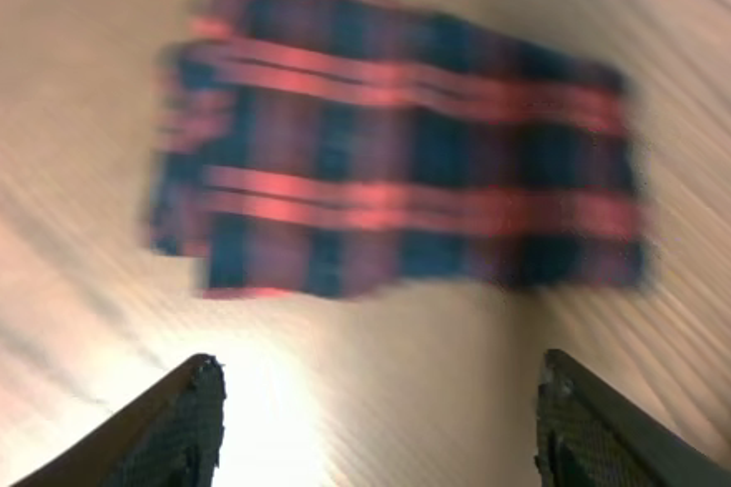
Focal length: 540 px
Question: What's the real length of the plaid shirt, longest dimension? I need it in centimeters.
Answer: 33.4 cm

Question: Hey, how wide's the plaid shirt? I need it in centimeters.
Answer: 19.8 cm

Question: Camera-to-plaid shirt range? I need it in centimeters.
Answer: 37.8 cm

